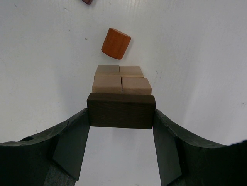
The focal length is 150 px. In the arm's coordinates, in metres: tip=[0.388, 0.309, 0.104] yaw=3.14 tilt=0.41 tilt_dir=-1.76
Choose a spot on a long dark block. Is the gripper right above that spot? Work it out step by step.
Long dark block: at (121, 110)
Spot straight below the gripper: (121, 110)
Gap right in the picture ≈ 0.000 m
Gap up in the picture ≈ 0.006 m
Picture right, in the arm's axes = (cos(yaw), sin(yaw)) = (cos(3.14), sin(3.14)) = (-1.000, 0.002)
Picture up, in the arm's axes = (-sin(yaw), cos(yaw)) = (-0.002, -1.000)
Move = gap right × picture right + gap up × picture up = 0.000 × (-1.000, 0.002) + 0.006 × (-0.002, -1.000) = (0.000, -0.006) m
Target = tip + move = (0.388, 0.309) + (0.000, -0.006) = (0.388, 0.303) m
Distance to move = √(0.000² + (-0.006)²) = 0.006 m
Lined up (within 0.02 m)? 0.006 < 0.02, so yes
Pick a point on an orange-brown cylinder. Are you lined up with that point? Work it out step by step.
Orange-brown cylinder: at (116, 43)
Spot straight below the gripper: (121, 110)
Gap right in the picture ≈ -0.002 m
Gap up in the picture ≈ 0.054 m
Picture right, in the arm's axes = (cos(yaw), sin(yaw)) = (cos(3.14), sin(3.14)) = (-1.000, 0.002)
Picture up, in the arm's axes = (-sin(yaw), cos(yaw)) = (-0.002, -1.000)
Move = gap right × picture right + gap up × picture up = -0.002 × (-1.000, 0.002) + 0.054 × (-0.002, -1.000) = (0.002, -0.054) m
Target = tip + move = (0.388, 0.309) + (0.002, -0.054) = (0.390, 0.255) m
Distance to move = √(0.002² + (-0.054)²) = 0.054 m
Lined up (within 0.02 m)? 0.054 ≥ 0.02, so no
